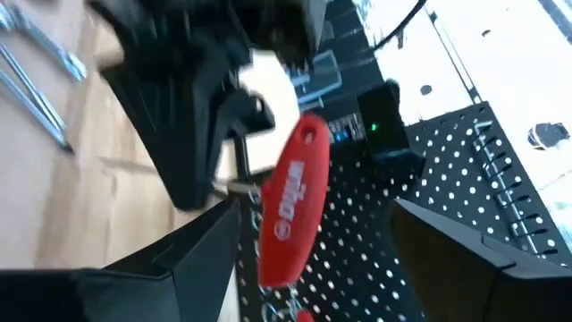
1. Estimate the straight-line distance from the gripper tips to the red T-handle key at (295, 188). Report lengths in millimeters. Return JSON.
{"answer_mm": 16}
